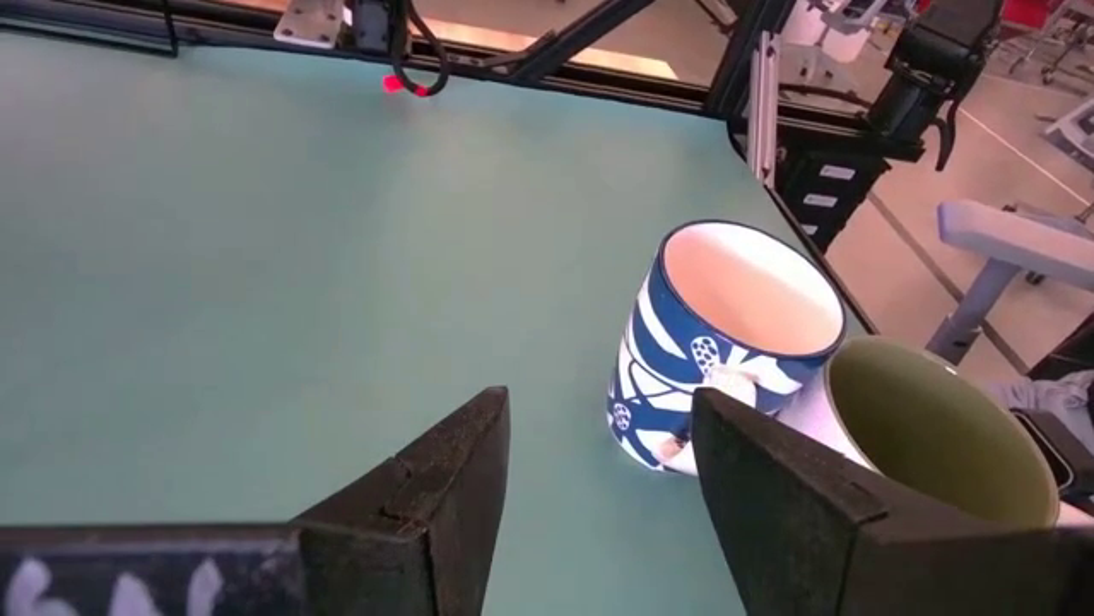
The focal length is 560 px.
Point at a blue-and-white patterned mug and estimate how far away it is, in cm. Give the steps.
Location: (739, 319)
Endpoints: (615, 436), (792, 250)
Apparent span = sqrt((792 - 615)^2 + (436 - 250)^2) = 257 px
Real span ≈ 12.4 cm
Distance from the camera = focal length * real span / apparent span = 560 * 12.4 / 257 = 27.0 cm
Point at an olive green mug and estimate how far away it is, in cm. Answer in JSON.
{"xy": [886, 404], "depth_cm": 26.2}
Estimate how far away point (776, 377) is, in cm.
21.2
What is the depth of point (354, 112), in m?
0.449
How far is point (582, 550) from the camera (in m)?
0.244
